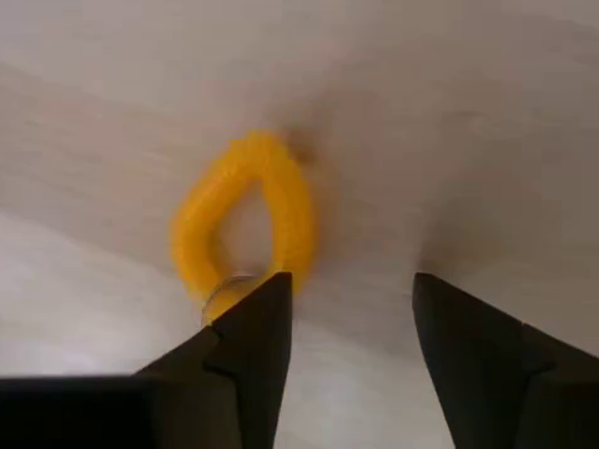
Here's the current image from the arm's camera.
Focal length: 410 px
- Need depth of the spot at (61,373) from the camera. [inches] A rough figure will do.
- Depth: 6in.
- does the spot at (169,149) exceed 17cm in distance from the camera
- No
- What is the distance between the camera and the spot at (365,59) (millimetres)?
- About 94mm from the camera.
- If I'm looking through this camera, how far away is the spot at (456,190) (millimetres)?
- Looks like 99mm.
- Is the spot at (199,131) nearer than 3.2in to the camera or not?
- No
